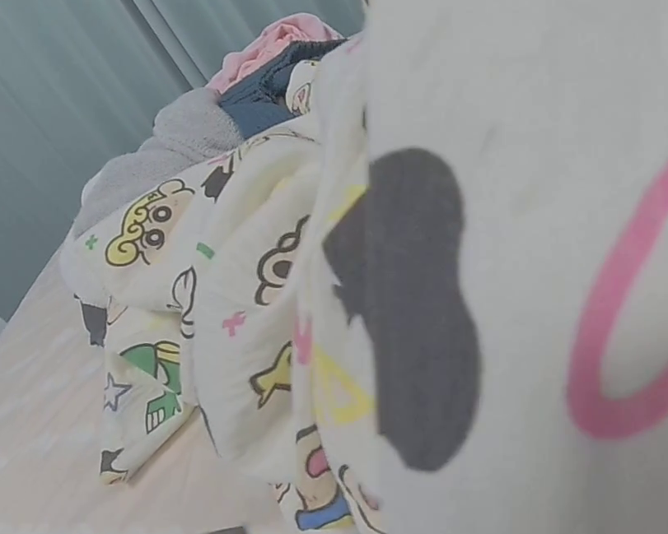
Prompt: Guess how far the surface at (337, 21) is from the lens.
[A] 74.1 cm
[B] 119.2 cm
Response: B

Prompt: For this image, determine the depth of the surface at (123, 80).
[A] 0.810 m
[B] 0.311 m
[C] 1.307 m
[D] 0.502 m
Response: C

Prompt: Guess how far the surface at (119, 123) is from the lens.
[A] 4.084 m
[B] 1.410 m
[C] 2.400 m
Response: B

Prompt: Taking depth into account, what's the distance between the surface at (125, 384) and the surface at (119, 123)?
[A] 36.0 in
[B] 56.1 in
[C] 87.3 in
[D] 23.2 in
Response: B

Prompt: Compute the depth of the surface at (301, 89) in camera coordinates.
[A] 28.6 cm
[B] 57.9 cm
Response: A

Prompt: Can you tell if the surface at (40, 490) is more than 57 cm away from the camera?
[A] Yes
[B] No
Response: B

